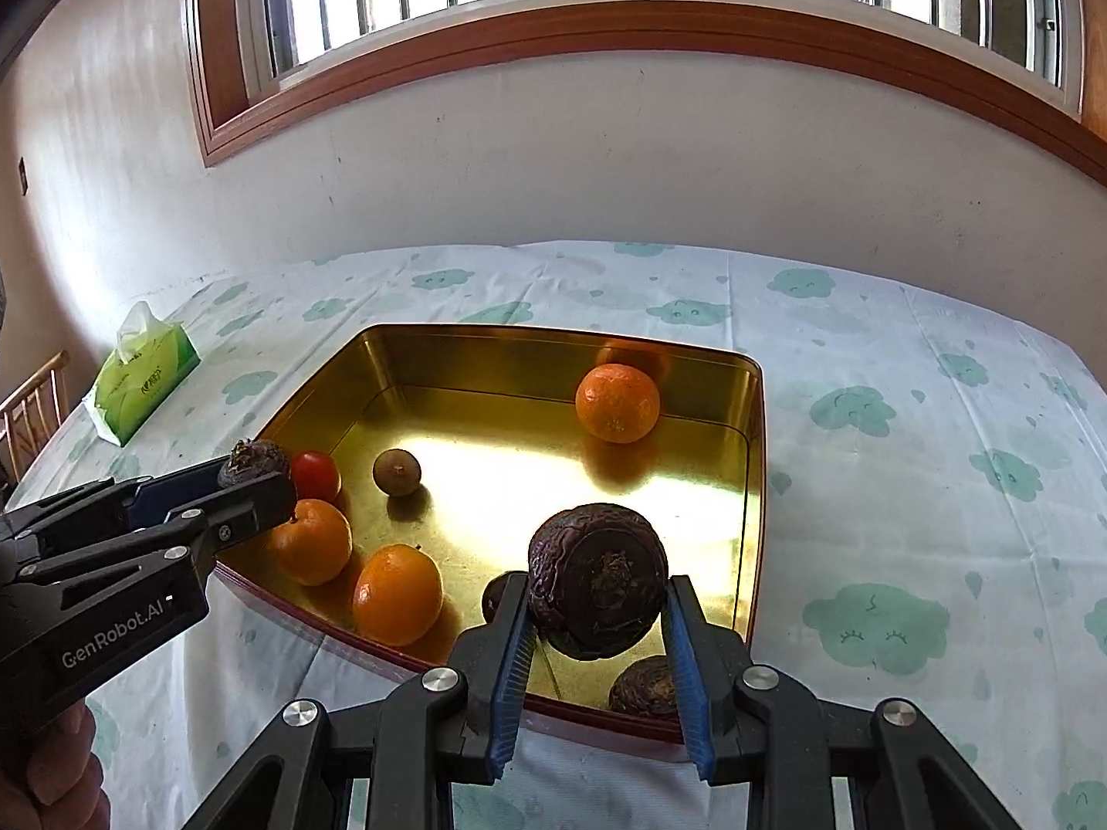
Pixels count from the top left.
In actual dimensions, is the small brown round fruit at column 397, row 471 or the dark wrinkled fruit at column 598, row 569 shorter in length? Answer in JSON.
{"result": "small brown round fruit"}

Which way must the small brown round fruit at column 397, row 471 move to reach the dark wrinkled fruit at column 598, row 569, left or right? Answer in JSON.
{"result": "right"}

If the robot picked up the small brown round fruit at column 397, row 471 and carried it to the dark wrinkled fruit at column 598, row 569, would that object end up farther from the camera or closer to it than where it started? Answer in JSON.
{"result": "closer"}

